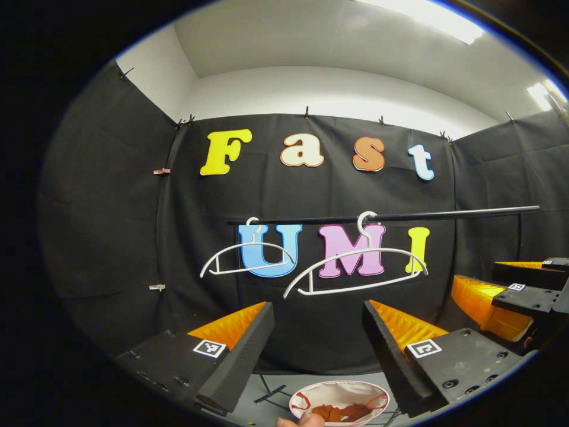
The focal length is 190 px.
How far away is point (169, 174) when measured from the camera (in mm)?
1006

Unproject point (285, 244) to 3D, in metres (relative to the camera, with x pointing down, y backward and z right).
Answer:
(0.172, -0.913, 0.005)

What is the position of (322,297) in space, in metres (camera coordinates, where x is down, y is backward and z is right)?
(0.467, -0.830, 0.169)

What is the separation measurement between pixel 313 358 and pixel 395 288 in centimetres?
67.9

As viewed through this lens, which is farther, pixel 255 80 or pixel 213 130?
pixel 255 80

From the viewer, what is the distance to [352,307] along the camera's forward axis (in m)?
0.81

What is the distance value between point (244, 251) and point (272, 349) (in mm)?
671

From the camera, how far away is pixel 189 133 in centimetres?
107.7

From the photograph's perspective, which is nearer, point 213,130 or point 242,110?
point 213,130

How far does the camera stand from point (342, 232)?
0.88 metres

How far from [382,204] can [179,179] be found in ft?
3.91

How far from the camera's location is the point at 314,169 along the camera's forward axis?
1.00m

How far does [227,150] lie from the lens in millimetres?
1035

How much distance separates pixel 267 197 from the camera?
0.99 meters

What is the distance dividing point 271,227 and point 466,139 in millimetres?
1497

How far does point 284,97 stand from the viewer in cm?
125.2

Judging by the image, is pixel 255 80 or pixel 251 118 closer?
pixel 251 118

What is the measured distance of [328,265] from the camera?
84.8 centimetres

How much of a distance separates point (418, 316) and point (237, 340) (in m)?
1.25

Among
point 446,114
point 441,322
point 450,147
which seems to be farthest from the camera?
point 446,114

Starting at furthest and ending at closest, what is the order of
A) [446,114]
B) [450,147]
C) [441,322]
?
1. [446,114]
2. [450,147]
3. [441,322]

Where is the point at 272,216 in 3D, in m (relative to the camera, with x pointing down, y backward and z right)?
(0.015, -0.976, -0.064)

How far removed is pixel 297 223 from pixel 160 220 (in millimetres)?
871
